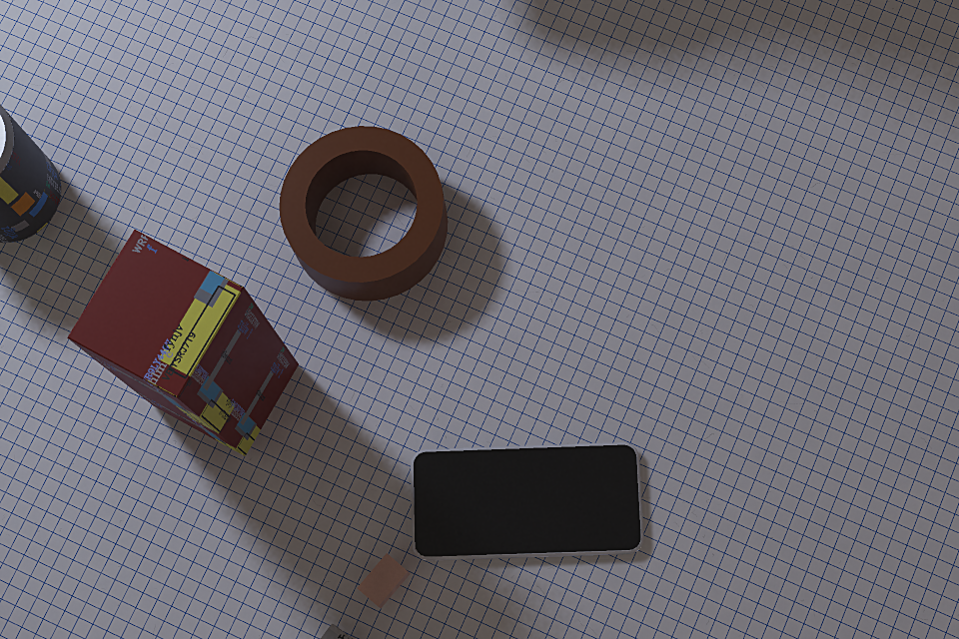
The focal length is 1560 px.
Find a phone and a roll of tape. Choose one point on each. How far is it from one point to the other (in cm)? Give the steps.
Phone: at (526, 501), depth ≈ 103.7 cm
Roll of tape: at (345, 164), depth ≈ 108.0 cm
Gap across the image ≈ 26.1 cm
Depth gap = 108.0 − 103.7 = 4.3 cm
Total distance = √(gap across the image² + depth gap²) = √(26.1² + 4.3²) = 26.5 cm
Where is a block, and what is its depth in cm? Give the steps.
Location: (384, 580)
Opposite edges: (368, 598), (398, 563)
Span in the image = √((398 − 368)² + (598 − 563)²) = 46 px
True span ≈ 3.0 cm
Depth = focal length × true span ÷ span in the image = 1560 × 3.0 ÷ 46 = 101.7 cm
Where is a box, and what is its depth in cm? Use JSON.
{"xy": [186, 341], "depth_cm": 87.5}
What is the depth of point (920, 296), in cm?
106.8
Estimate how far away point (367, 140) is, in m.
1.06
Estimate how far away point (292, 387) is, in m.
1.07
